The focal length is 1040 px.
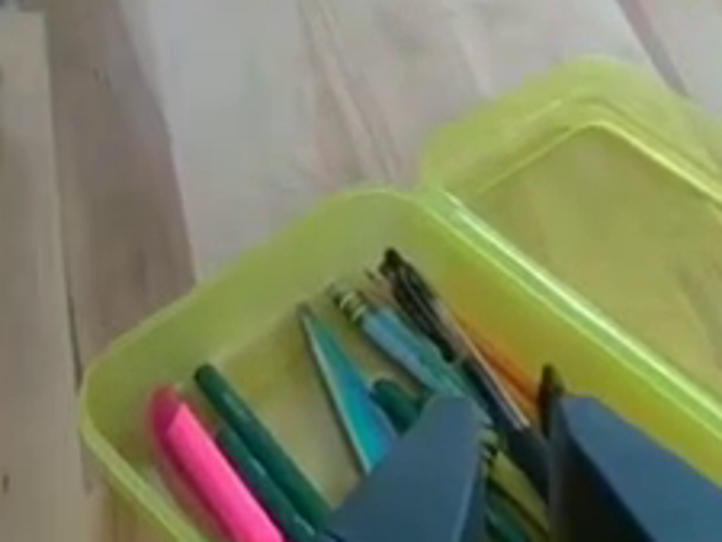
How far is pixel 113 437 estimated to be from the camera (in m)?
0.322

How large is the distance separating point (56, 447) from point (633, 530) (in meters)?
0.282

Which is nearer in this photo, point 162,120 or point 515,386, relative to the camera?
point 515,386

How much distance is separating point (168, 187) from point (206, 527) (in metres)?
0.140

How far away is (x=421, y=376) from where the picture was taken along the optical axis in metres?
0.347

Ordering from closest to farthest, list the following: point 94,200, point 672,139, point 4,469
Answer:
point 4,469, point 94,200, point 672,139

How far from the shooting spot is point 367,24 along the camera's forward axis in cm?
47.2

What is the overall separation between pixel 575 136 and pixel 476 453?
0.365m

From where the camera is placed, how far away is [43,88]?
0.426 meters

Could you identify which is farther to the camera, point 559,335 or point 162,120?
point 162,120

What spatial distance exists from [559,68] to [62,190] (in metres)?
0.222

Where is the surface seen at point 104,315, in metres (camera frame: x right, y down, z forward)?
(-0.087, 0.015, 0.360)

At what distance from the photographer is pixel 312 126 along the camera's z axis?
42.7cm

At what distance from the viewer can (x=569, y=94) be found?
0.454m

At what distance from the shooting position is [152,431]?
324 millimetres

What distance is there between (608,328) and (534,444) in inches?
1.74

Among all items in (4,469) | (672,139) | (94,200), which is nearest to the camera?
(4,469)

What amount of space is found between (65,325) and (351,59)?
17.7cm

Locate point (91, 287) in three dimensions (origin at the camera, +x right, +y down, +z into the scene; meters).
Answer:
(-0.093, 0.006, 0.367)

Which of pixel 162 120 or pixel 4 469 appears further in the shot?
pixel 162 120

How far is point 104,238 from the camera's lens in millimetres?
381

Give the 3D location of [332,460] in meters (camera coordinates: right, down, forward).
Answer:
(-0.009, 0.060, 0.332)

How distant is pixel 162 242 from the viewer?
382 millimetres
